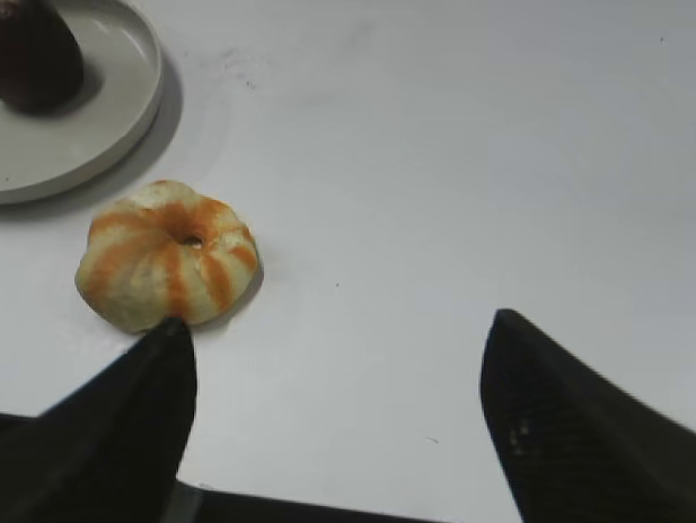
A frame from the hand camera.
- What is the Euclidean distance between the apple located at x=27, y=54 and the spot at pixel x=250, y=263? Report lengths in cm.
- 21.9 cm
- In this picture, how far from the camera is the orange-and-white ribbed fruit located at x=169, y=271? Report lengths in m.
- 0.317 m
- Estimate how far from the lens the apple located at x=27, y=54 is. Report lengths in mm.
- 380 mm
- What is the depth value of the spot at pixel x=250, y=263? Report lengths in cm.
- 34.4 cm
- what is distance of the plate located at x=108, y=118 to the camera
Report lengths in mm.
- 418 mm
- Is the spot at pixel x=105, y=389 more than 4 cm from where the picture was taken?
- Yep
